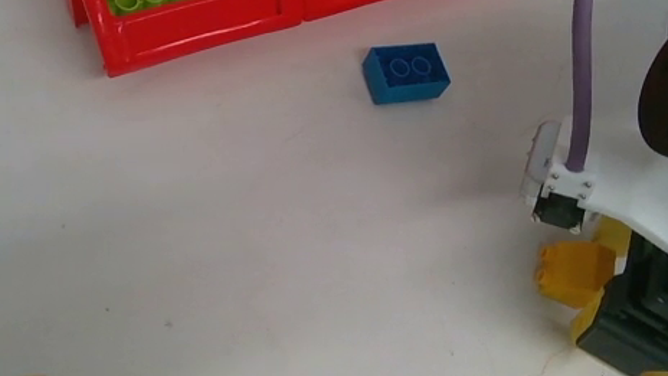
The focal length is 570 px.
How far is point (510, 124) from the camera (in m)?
0.393
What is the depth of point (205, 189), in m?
0.309
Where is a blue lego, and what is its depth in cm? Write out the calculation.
Location: (405, 71)
Edge pixels: (363, 77), (447, 70)
Apparent size = √((447 - 363)² + (77 - 70)²) = 84 px
Physical size ≈ 5.4 cm
Distance = focal length × physical size / apparent size = 570 × 5.4 / 84 = 36.6 cm
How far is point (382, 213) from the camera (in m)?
0.336
